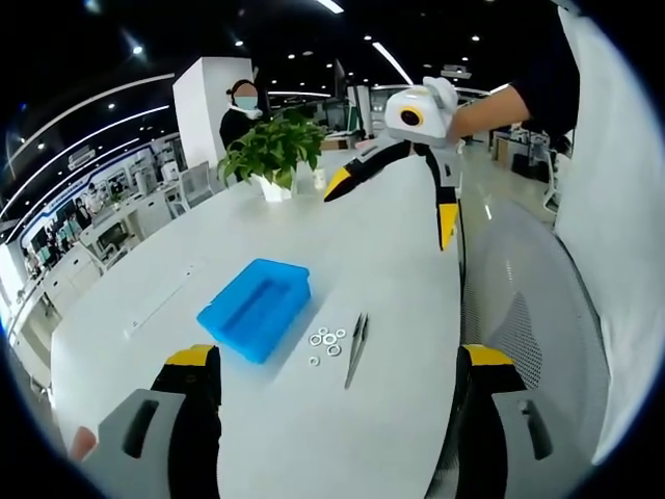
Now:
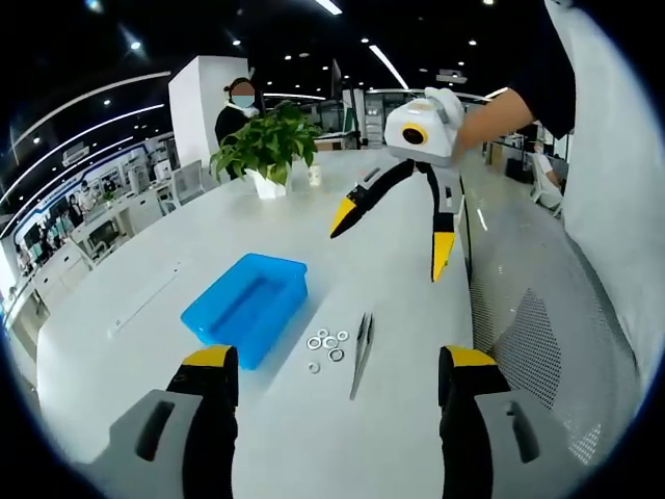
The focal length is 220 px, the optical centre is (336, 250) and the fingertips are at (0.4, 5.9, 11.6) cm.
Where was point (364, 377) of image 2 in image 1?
[357, 370]
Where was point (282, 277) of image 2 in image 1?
[287, 280]
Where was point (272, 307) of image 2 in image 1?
[279, 307]
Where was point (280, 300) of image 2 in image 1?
[285, 302]
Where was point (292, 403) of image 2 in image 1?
[294, 393]
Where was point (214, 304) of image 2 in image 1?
[227, 305]
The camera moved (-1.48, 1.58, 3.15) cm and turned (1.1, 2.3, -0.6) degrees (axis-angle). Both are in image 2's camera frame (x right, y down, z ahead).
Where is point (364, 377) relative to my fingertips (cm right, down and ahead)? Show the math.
In image 1: (357, 370)
Lens distortion: noticeable, but triangulation still works here
Corrected for the turn = (357, 370) rotated by (-1.1, -2.3, 0.6) degrees = (347, 375)
Parallax in x = 347 - 364 = -17 px
Pixels from centre = 347 - 336 = 11 px
Depth = (focal length * move right - pixels from centre * move ahead) / parallax = (220 * (-1.48) - 11 * 3.15) / (-17) = (-325.6 - 34.65) / (-17) = -360.25 / (-17) = 21.2 cm
Right of the camera ~ 3.0 cm
Down from the camera ~ 13.9 cm
Offset = (right, down, depth) - fingertips = (3.0, 13.9, 21.2) - (0.4, 5.9, 11.6) = (2.6, 8.0, 9.6) cm
Between the fingers? no
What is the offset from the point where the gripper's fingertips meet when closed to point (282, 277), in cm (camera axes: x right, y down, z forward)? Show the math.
In image 1: (287, 280)
Lens distortion: small
Corrected for the turn = (287, 280) rotated by (-1.1, -2.3, 0.6) degrees = (277, 284)
Parallax in y = 284 - 277 = 7 px, too small to triangulate
Depth by eye ~ 34.5 cm
Right of the camera ~ -8.8 cm
Down from the camera ~ 4.2 cm
Offset = (right, down, depth) - fingertips = (-8.8, 4.2, 34.5) - (0.4, 5.9, 11.6) = (-9.2, -1.7, 22.9) cm
Between the fingers? no
